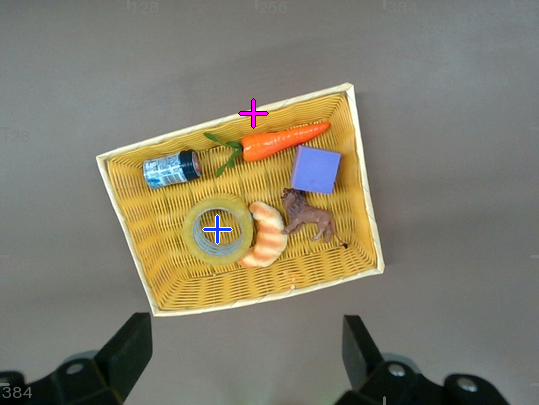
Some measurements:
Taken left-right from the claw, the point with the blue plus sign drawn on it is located 0.079 metres to the left.
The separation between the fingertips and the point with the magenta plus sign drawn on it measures 0.351 metres.
